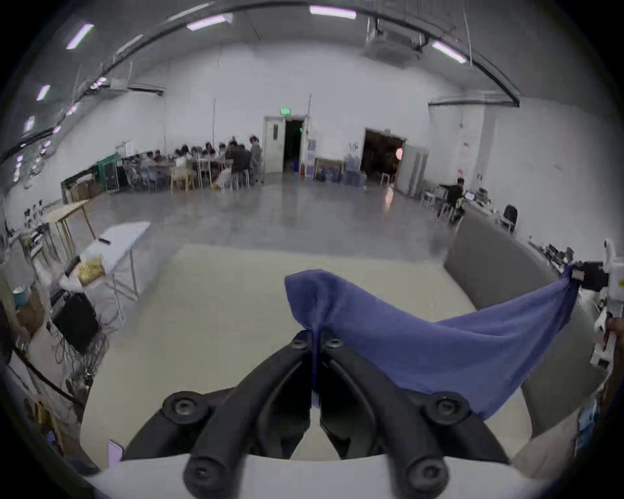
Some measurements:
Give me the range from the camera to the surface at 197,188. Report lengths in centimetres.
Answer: 415.3
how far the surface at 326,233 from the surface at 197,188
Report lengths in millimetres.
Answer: 3854
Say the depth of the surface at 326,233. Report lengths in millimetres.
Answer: 2660
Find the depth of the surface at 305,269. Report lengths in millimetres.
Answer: 1067
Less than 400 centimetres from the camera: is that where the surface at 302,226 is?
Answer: Yes
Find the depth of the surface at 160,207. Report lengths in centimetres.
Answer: 298.8
